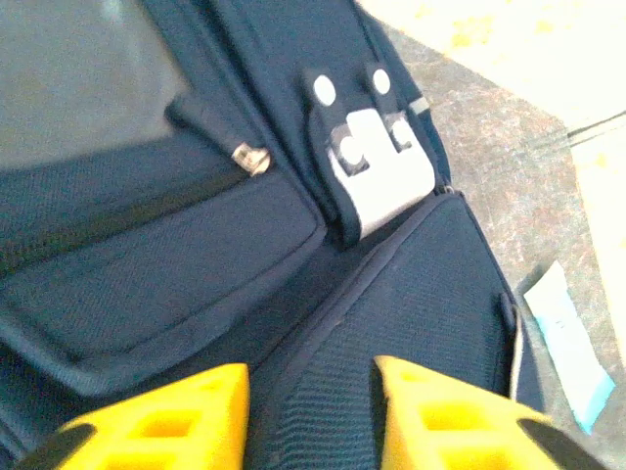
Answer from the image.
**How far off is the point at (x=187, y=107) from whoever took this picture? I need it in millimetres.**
147 millimetres.

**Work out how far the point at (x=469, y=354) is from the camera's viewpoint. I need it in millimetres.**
182 millimetres.

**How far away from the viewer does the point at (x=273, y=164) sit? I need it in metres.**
0.163 metres.

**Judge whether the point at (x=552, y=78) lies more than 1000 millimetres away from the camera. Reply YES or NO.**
NO.

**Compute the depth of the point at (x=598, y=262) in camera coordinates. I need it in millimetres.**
567 millimetres.

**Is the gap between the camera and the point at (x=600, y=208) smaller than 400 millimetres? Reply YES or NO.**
NO.

